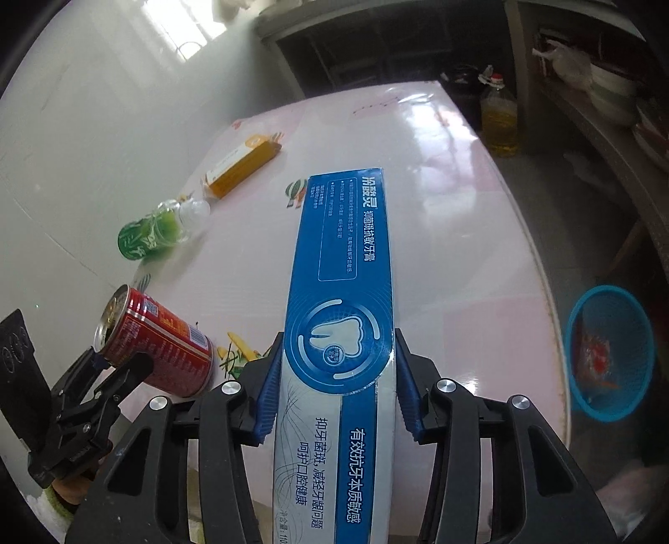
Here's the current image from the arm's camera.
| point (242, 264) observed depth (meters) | 0.230 |
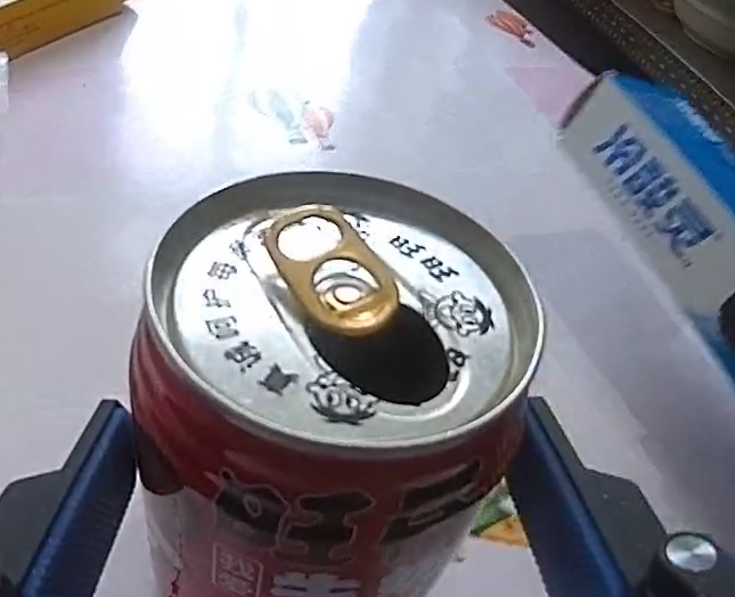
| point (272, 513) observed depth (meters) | 0.097 |
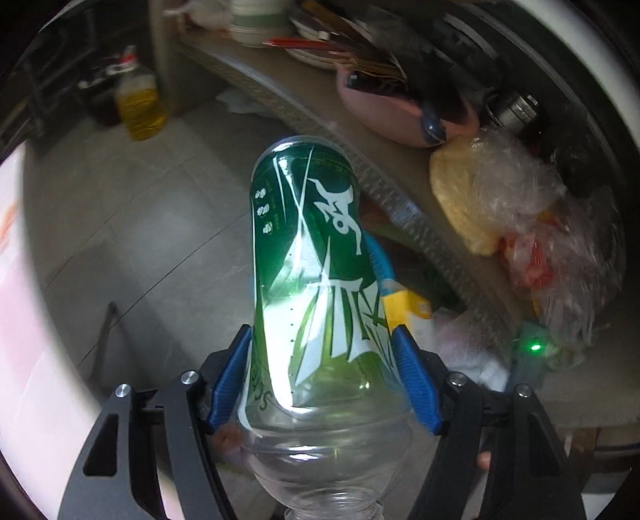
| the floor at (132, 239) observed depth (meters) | 0.545 |
